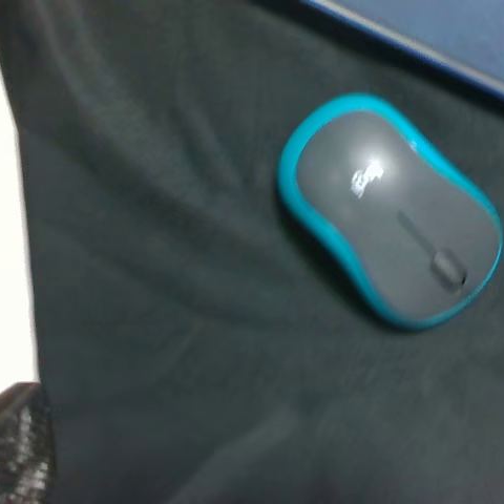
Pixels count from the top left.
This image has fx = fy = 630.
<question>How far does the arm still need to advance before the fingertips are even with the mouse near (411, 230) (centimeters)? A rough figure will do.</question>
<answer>The mouse near (411, 230) is 12 centimeters ahead.</answer>
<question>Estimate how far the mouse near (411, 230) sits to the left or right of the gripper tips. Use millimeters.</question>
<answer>About 45 millimeters to the right, I think.</answer>
